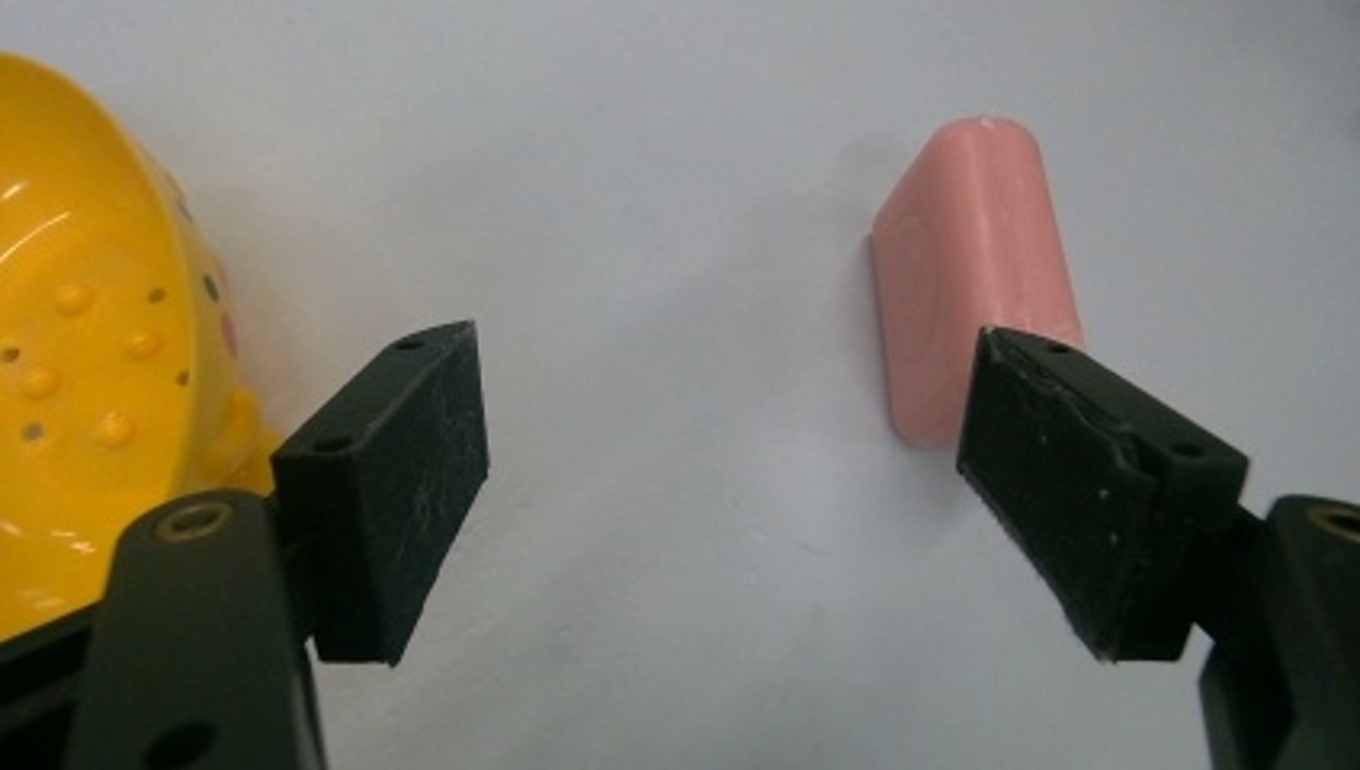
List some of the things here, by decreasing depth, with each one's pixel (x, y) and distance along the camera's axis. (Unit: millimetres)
- pink block: [967, 239]; 167 mm
- yellow plastic colander: [123, 393]; 159 mm

